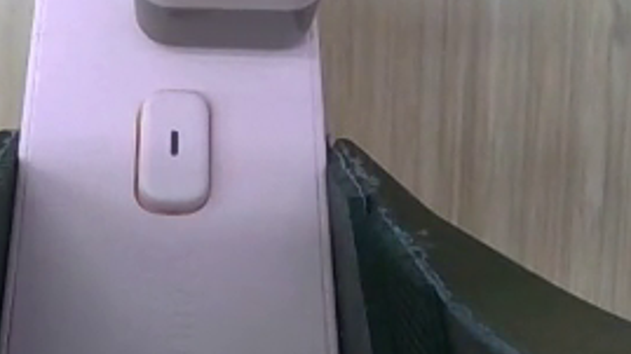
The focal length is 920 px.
<question>Discarding the one that sits lower in the picture, which of the switch or the pink power strip is kept?</question>
<answer>the switch</answer>
<question>Which side should I shove the switch from, left or right, so it slides out of the frame across the more distant side edge?</question>
<answer>left</answer>
<question>If the switch were shoved to the left across the picture, would it head toward the edge or the middle?</question>
<answer>the edge</answer>
<question>In a horizontally flipped print of this photo, which half, left or right, should you tell a friend to check for the pink power strip?</question>
<answer>right</answer>
